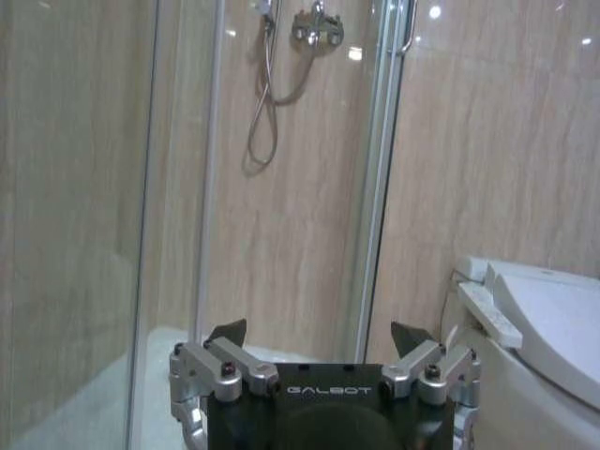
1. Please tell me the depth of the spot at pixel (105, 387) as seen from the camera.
~0.51m
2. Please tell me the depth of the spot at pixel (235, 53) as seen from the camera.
~1.22m
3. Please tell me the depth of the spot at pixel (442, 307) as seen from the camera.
~1.25m
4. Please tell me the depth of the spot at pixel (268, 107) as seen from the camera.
~1.22m
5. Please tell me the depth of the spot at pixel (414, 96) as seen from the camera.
~1.22m
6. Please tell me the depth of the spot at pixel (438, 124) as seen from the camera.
~1.22m
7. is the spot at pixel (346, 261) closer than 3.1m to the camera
yep
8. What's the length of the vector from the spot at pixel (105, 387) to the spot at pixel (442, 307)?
~1.16m
